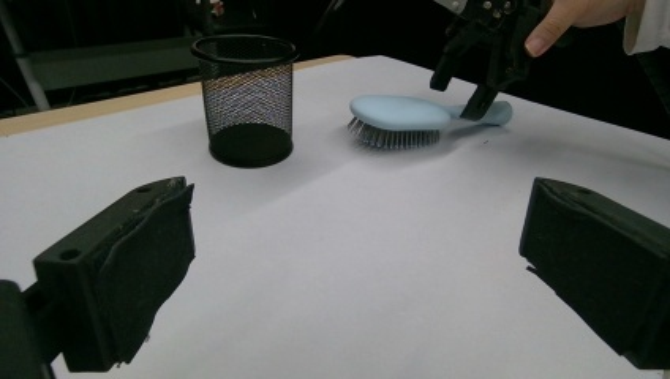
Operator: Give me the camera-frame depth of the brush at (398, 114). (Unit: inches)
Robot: 13.9
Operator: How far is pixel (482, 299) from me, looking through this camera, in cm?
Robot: 22.0
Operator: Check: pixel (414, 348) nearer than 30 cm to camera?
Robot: Yes.
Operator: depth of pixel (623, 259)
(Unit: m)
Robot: 0.066
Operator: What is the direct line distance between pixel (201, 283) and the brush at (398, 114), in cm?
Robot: 24.6
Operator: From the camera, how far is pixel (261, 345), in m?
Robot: 0.183
